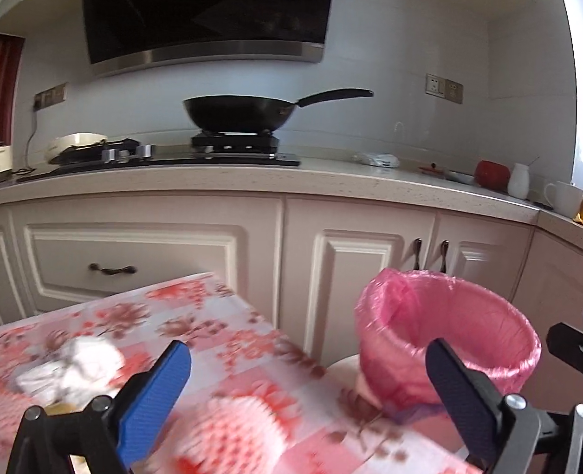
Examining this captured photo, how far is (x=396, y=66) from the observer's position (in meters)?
0.92

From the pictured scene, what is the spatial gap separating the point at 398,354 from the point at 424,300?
0.20 meters

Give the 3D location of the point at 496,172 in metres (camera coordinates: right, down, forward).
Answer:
(0.687, -0.239, 0.771)

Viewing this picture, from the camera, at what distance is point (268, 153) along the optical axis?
0.67 metres

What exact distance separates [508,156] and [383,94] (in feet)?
1.79

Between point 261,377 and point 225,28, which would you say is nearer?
point 261,377

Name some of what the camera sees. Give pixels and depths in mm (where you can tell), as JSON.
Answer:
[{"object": "black pan", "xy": [240, 113], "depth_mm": 637}, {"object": "floral table", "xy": [226, 329], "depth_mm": 373}, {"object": "trash bin", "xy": [472, 317], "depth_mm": 379}, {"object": "pink-white foam fruit net", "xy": [226, 445]}]

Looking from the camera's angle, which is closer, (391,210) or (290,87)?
(391,210)

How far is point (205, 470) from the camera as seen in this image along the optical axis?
0.12m

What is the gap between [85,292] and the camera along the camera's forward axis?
1.838 feet

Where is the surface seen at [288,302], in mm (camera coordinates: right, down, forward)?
(-8, 132, 570)

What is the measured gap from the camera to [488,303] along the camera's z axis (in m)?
0.36

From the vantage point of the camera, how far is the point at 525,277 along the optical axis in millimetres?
535

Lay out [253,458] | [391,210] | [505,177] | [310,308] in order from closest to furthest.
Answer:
[253,458] < [391,210] < [310,308] < [505,177]

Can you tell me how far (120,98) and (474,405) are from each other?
1314mm

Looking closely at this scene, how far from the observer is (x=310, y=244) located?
1.737 feet

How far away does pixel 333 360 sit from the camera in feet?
2.05

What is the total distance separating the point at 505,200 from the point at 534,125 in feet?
1.73
